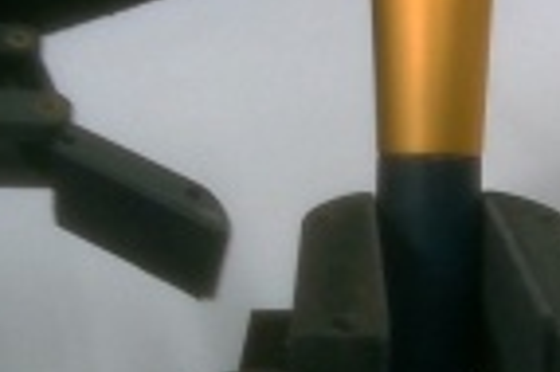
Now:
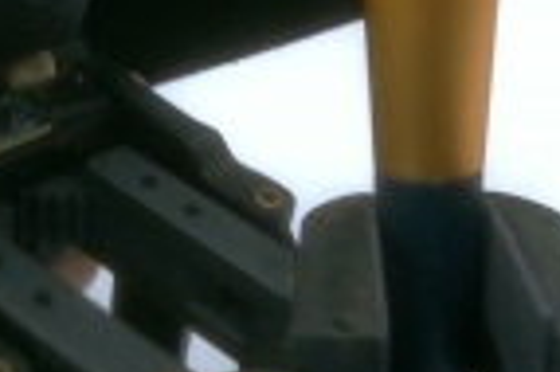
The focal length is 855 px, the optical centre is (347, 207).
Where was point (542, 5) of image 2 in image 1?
out of view
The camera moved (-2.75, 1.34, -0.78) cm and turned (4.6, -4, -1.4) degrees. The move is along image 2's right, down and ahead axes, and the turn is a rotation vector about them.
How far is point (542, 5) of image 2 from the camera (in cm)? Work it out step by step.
In image 1: out of view, so can't triangulate
Depth by eye ≈ 43.2 cm
